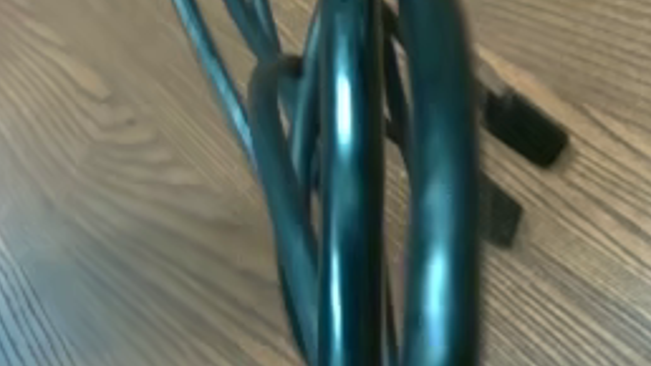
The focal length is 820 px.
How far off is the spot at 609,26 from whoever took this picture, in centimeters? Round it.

Around 42 cm.

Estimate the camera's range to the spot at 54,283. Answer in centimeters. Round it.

Around 52 cm.

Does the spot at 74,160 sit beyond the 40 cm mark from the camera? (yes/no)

Yes.

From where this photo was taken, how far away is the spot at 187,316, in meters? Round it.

Around 0.46 m.

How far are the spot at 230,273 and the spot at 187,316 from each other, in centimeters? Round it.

Around 3 cm.

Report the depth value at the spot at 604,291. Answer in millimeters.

Around 351 mm.

